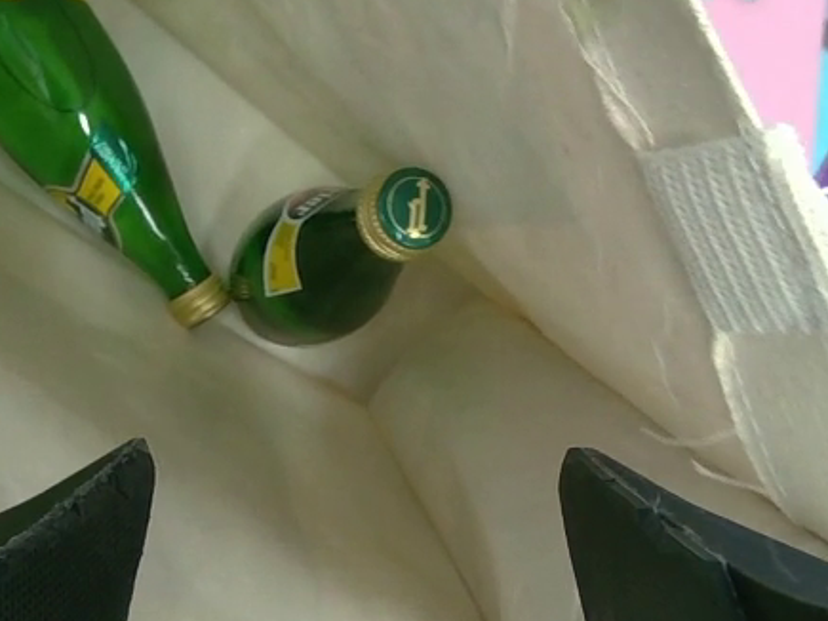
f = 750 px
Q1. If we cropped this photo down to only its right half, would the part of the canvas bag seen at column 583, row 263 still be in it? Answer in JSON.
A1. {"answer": "yes"}

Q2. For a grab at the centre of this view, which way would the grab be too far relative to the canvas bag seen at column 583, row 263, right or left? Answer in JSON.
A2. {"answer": "left"}

